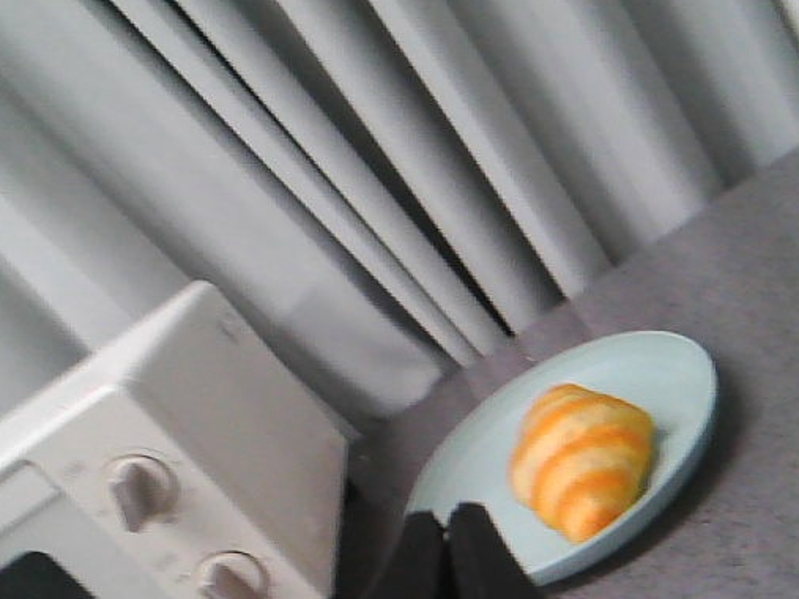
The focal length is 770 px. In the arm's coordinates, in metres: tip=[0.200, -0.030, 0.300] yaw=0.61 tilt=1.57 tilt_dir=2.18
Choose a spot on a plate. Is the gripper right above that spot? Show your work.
Plate: pixel (673, 394)
Where the gripper would land: below the picture
Gap right in the picture ~ 0.039 m
Gap up in the picture ~ 0.309 m
Picture right, in the arm's axes = (cos(yaw), sin(yaw)) = (cos(0.61), sin(0.61)) = (0.820, 0.573)
Picture up, in the arm's axes = (-sin(yaw), cos(yaw)) = (-0.573, 0.820)
Move = gap right * picture right + gap up * picture up = 0.039 * (0.820, 0.573) + 0.309 * (-0.573, 0.820) = (-0.145, 0.276) m
New position = tip + move = (0.200, -0.030) + (-0.145, 0.276) = (0.055, 0.246) m
Length of the move = sqrt((-0.145)**2 + 0.276**2) = 0.312 m
Lined up (within 0.02 m)? 0.312 >= 0.02, so no
